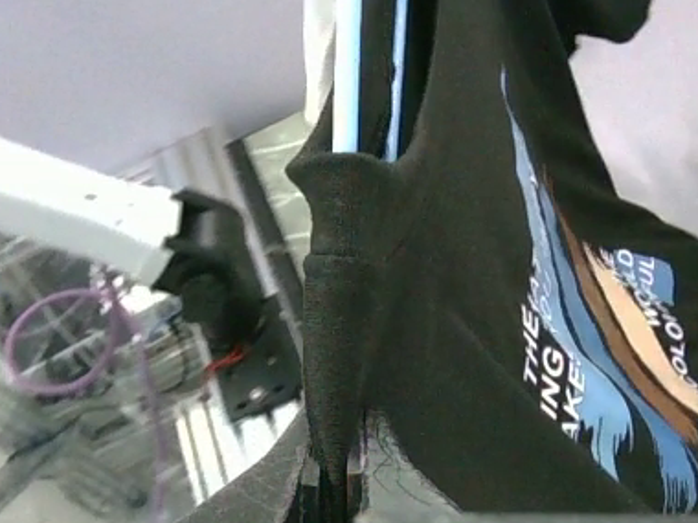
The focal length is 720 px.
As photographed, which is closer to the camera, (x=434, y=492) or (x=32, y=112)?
(x=434, y=492)

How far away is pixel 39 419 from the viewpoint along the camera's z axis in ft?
4.04

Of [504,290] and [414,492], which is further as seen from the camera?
[504,290]

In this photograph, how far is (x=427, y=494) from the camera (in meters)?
0.09

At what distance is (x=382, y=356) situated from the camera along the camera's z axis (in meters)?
0.13

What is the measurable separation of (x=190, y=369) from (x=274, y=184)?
0.729ft

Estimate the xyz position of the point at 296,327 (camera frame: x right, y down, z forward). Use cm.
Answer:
(-4.9, 6.2, 67.6)

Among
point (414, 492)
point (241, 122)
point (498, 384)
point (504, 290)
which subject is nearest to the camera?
point (414, 492)

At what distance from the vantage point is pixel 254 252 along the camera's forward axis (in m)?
0.75

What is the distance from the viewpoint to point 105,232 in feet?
1.75

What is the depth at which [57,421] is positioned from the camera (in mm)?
1254

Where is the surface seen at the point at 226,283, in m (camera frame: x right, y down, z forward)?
(-0.097, 0.018, 0.579)

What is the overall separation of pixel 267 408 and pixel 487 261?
0.48m

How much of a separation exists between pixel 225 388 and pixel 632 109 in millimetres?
414

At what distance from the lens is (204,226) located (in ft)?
1.88

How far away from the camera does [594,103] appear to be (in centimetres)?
55.2

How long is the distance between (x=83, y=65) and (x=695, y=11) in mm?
581

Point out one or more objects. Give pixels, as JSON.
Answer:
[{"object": "hanger wire", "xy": [355, 0]}]
